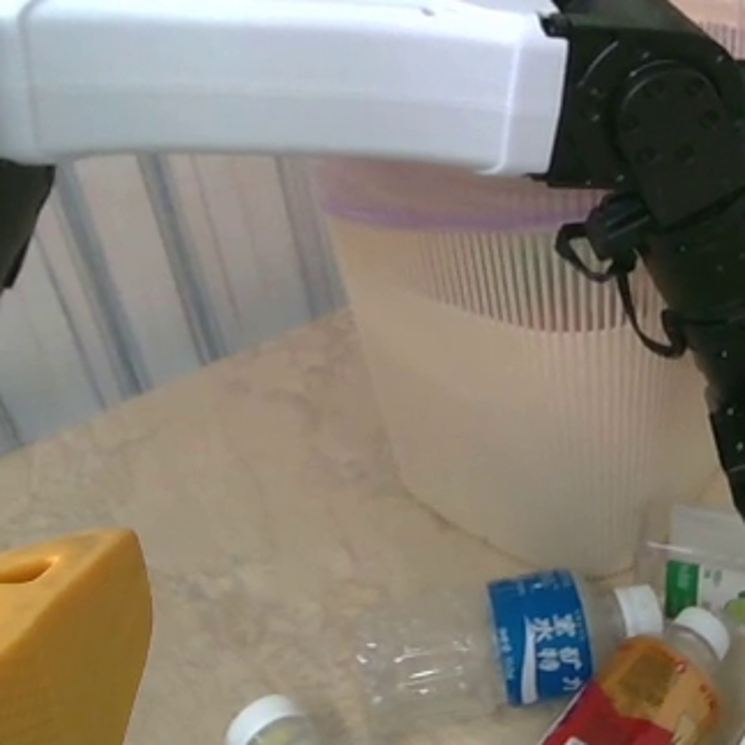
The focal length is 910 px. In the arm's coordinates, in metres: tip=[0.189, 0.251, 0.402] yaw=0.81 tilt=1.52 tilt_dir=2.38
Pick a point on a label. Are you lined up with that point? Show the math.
Label: at (540, 623)
Going straight down, the gripper lands: below the image
Gap right in the image ≈ 0.004 m
Gap up in the image ≈ 0.243 m
Image right, in the arm's axes = (cos(yaw), sin(yaw)) = (cos(0.81), sin(0.81)) = (0.689, 0.724)
Image up, in the arm's axes = (-sin(yaw), cos(yaw)) = (-0.724, 0.689)
Move = gap right · image right + gap up · image up = 0.004 · (0.689, 0.724) + 0.243 · (-0.724, 0.689) = (-0.173, 0.170) m
New position = tip + move = (0.189, 0.251) + (-0.173, 0.170) = (0.016, 0.421) m
Distance to move = √((-0.173)² + 0.170²) = 0.243 m
Lined up (within 0.02 m)? 0.243 ≥ 0.02, so no
